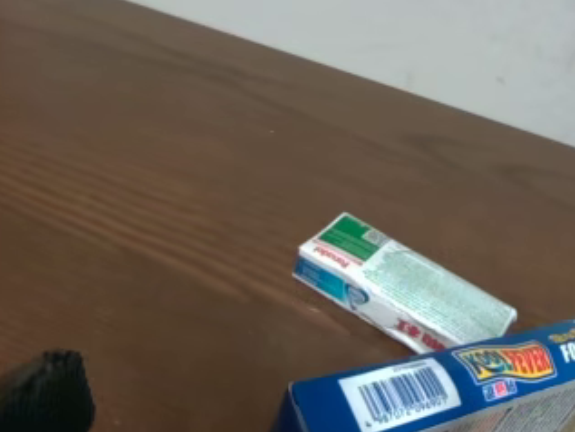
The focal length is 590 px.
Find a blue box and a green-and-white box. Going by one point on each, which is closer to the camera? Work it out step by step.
Blue box: pixel (497, 412), depth ~ 18.3 cm
Green-and-white box: pixel (403, 285), depth ~ 32.7 cm
Comparison: 18.3 < 32.7
Answer: blue box
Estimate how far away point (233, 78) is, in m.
0.553
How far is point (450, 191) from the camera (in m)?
0.478
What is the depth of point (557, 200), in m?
0.511
